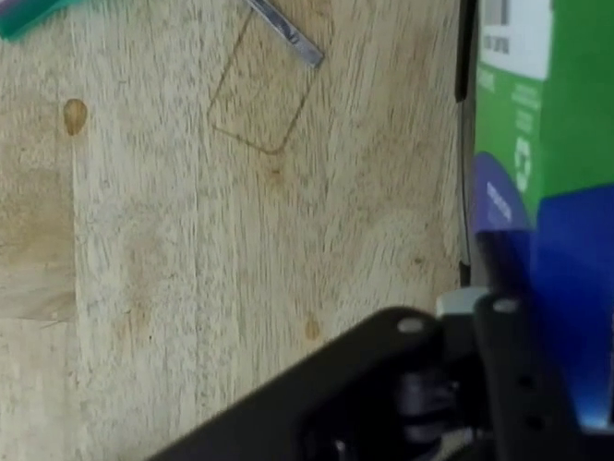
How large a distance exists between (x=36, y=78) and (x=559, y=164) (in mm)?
299

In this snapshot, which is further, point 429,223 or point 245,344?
point 245,344

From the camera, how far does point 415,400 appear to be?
121 mm

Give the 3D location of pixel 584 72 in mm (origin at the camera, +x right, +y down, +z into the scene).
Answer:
(47, -27, 110)

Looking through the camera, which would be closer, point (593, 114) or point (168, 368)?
point (593, 114)

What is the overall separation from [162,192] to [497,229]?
23.4 cm

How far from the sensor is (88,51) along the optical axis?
34.2 cm

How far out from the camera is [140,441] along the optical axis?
379 mm

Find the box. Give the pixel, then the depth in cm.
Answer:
[583, 232], 11.8 cm

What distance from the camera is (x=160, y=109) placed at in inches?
13.43

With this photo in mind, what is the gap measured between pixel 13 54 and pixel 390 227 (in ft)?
0.664

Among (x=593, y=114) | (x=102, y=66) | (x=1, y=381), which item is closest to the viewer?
(x=593, y=114)

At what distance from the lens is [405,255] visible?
0.334m

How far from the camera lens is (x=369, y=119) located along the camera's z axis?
12.74 inches

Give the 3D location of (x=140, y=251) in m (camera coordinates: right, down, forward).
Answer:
(-0.083, 0.010, 0.357)

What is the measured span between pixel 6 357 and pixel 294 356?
152 millimetres

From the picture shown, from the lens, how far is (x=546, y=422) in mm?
87

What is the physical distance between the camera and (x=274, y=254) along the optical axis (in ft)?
1.133
